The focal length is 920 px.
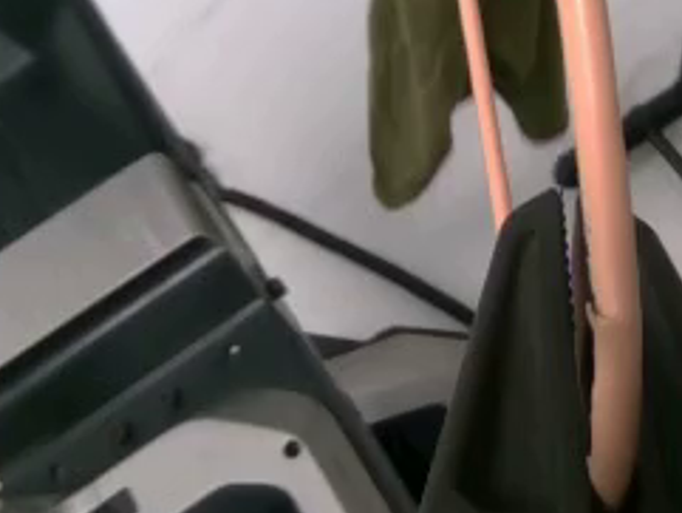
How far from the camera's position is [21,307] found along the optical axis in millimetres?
437

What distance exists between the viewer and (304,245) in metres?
1.24

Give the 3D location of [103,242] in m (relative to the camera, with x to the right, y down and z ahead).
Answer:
(-0.104, -0.006, 0.434)

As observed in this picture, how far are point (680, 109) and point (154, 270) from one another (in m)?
0.94

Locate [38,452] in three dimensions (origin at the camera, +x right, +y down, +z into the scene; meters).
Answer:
(-0.136, 0.090, 0.446)

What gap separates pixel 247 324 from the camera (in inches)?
16.99

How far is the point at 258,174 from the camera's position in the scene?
1.29 meters

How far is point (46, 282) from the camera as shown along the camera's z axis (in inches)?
17.18

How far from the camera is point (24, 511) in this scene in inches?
16.29

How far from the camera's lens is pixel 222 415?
0.41 metres

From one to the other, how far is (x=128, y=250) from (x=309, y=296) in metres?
0.78

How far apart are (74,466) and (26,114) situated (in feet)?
0.56

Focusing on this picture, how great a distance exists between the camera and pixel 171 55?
139.0cm

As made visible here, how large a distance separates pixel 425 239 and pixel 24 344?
810 millimetres

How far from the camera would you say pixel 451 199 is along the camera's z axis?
1211 millimetres

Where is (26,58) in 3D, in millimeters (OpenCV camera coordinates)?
(-153, -99, 485)
